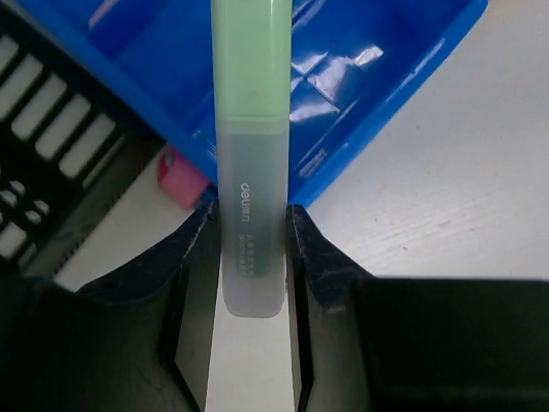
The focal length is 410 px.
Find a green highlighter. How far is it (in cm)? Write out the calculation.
Location: (248, 122)
Endpoints: (216, 145), (288, 145)
Apparent span = 288 - 216 = 72 px
Actual span ≈ 2.3 cm
Depth = focal length × actual span / apparent span = 410 × 2.3 / 72 = 13.1 cm
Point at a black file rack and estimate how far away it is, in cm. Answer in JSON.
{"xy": [19, 144], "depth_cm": 32.0}
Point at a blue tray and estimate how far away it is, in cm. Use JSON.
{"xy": [432, 39], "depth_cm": 26.3}
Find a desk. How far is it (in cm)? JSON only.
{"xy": [484, 175], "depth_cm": 33.3}
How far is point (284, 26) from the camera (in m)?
0.118
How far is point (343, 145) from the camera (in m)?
0.258
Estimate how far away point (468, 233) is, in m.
0.333
